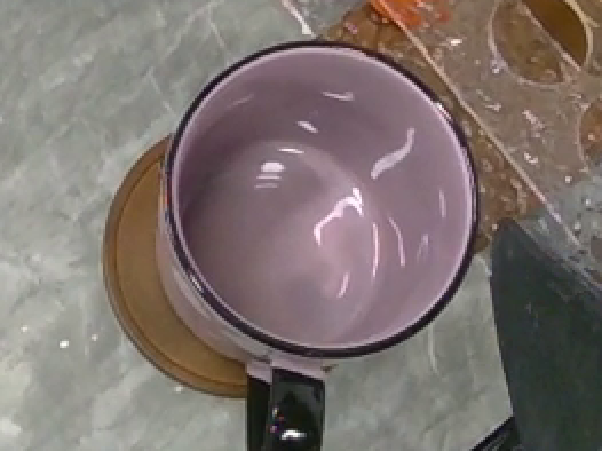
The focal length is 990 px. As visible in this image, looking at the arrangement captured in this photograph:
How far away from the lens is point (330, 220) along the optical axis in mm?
354

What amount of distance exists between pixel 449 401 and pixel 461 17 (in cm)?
14.8

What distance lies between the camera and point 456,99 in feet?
1.085

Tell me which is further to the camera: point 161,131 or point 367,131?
point 161,131

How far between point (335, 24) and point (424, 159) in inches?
3.67

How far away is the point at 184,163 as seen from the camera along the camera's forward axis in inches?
10.70

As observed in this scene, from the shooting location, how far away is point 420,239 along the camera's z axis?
31.0 centimetres

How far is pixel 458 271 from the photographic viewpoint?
276 millimetres

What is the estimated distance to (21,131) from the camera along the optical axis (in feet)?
1.222

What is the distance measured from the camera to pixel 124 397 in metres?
0.363

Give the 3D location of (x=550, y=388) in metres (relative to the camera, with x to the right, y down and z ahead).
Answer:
(0.030, 0.020, 0.125)

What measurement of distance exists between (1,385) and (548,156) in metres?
0.205

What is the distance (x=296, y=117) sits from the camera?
316 mm

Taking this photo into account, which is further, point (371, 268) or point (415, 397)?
point (415, 397)

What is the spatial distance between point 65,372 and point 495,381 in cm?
16.3

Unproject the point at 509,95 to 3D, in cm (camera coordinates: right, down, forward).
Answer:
(6.8, -4.3, 32.4)

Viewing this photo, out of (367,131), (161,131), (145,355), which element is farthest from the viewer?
(161,131)

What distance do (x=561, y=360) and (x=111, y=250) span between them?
244 mm

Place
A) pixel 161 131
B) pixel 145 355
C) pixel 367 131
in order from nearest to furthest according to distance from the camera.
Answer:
pixel 367 131 < pixel 145 355 < pixel 161 131

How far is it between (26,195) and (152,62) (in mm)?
72

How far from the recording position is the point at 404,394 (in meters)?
0.384

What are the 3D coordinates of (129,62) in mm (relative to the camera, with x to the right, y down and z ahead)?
(-68, -65, 387)
